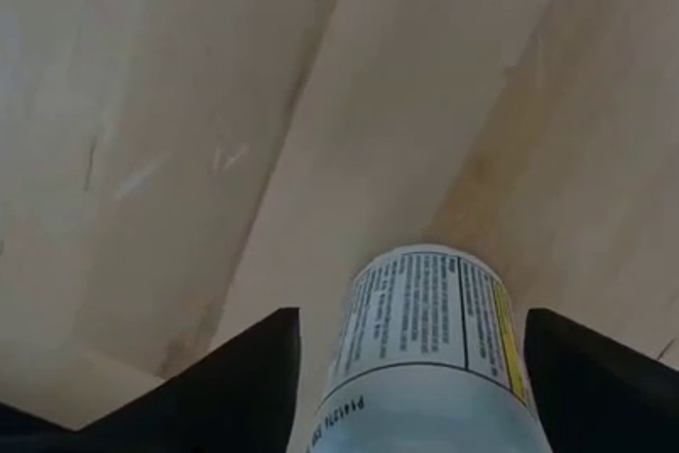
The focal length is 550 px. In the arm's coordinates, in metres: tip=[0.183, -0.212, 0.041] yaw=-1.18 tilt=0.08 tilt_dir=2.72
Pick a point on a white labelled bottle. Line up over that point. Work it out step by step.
White labelled bottle: pixel (421, 360)
Where the gripper would land: (421, 334)
Offset right in the picture ≈ -0.001 m
Offset up in the picture ≈ -0.004 m
Picture right, in the arm's axes = (cos(yaw), sin(yaw)) = (cos(-1.18), sin(-1.18)) = (0.381, -0.925)
Picture up, in the arm's axes = (-sin(yaw), cos(yaw)) = (0.925, 0.381)
Move = offset right × picture right + offset up × picture up = -0.001 × (0.381, -0.925) + (-0.004) × (0.925, 0.381) = (-0.004, -0.001) m
Target = tip + move = (0.183, -0.212) + (-0.004, -0.001) = (0.179, -0.213) m
Length of the move = √((-0.004)² + (-0.001)²) = 0.004 m
Already lined up (within 0.02 m)? 0.004 < 0.02, so yes
